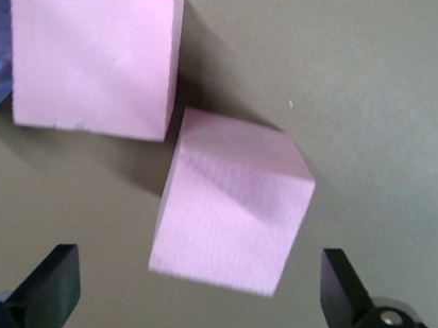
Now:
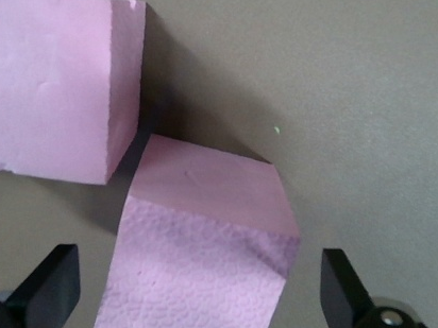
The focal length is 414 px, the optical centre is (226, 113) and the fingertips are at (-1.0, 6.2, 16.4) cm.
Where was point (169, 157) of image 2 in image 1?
[205, 123]
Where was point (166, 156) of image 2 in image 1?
[202, 122]
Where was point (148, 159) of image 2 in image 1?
[190, 124]
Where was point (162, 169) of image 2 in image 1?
[201, 131]
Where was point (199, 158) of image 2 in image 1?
[228, 125]
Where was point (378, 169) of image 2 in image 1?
[374, 137]
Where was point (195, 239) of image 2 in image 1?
[233, 183]
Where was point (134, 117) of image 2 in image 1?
[174, 91]
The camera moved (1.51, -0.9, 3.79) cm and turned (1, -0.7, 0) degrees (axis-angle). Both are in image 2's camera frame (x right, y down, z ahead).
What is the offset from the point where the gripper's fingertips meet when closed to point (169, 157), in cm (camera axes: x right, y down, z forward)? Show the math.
In image 1: (205, 123)
Lens distortion: small
With the camera's turn undone = (205, 123) rotated by (-1, 0.7, 0) degrees = (210, 130)
Disparity in x = 210 - 169 = 41 px
Pixels from centre = 210 - 226 = -16 px
Depth = (focal length * move right - pixels from centre * move ahead) / disparity = (414 * 1.51 - (-16) * 3.79) / 41 = (625.14 - (-60.64)) / 41 = 685.78 / 41 = 16.7 cm
Right of the camera = (x - centre x) * depth / focal length = (169 - 226) * 16.7 / 414 = -2.3 cm
Down from the camera = (y - centre y) * depth / focal length = (157 - 113) * 16.7 / 414 = 1.8 cm
Offset = (right, down, depth) - fingertips = (-2.3, 1.8, 16.7) - (-1.0, 6.2, 16.4) = (-1.3, -4.4, 0.3) cm
Would the fingertips close on that exact spot? no
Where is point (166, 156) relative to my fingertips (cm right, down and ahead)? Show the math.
In image 1: (202, 122)
Lens distortion: small
With the camera's turn undone = (202, 122) rotated by (-1, 0.7, 0) degrees = (207, 129)
Disparity in x = 207 - 166 = 41 px
Pixels from centre = 207 - 226 = -19 px
Depth = (focal length * move right - pixels from centre * move ahead) / disparity = (414 * 1.51 - (-19) * 3.79) / 41 = (625.14 - (-72.01)) / 41 = 697.15 / 41 = 17.0 cm
Right of the camera = (x - centre x) * depth / focal length = (166 - 226) * 17.0 / 414 = -2.5 cm
Down from the camera = (y - centre y) * depth / focal length = (156 - 113) * 17.0 / 414 = 1.8 cm
Offset = (right, down, depth) - fingertips = (-2.5, 1.8, 17.0) - (-1.0, 6.2, 16.4) = (-1.5, -4.4, 0.6) cm
Would the fingertips close on that exact spot? no
